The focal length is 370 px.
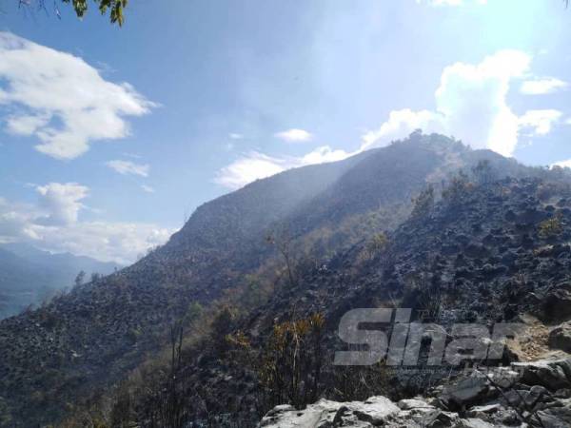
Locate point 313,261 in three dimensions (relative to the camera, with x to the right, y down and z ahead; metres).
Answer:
(2.20, 3.69, 28.94)

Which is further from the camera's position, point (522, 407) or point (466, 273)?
point (466, 273)

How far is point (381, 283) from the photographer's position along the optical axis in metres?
18.0

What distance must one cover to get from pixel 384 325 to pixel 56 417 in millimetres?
18814

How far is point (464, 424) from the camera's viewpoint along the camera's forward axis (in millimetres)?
3992

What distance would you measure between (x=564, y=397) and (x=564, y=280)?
8.35m

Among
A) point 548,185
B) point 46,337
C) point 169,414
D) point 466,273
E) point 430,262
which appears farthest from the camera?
point 46,337

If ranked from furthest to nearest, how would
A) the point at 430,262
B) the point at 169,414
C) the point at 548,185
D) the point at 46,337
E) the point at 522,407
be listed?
the point at 46,337
the point at 548,185
the point at 430,262
the point at 169,414
the point at 522,407

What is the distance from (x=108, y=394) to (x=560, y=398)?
2182 centimetres

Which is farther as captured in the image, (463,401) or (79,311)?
(79,311)

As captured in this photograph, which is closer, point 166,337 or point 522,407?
point 522,407

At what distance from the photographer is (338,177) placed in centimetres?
7194

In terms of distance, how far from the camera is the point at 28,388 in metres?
23.4

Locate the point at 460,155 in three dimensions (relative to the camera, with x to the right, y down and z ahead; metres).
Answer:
(29.18, -9.78, 61.66)

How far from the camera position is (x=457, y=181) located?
97.5 feet

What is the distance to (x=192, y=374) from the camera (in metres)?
16.5

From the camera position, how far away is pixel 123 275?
45375 mm

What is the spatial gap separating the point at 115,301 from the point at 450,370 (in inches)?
1430

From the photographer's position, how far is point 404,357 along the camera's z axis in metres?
9.45

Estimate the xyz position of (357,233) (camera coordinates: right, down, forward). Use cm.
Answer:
(680, 185, 3491)

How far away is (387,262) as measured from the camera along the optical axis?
21312 millimetres

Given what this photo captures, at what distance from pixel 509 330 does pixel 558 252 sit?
7.45m

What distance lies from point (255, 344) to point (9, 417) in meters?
15.1
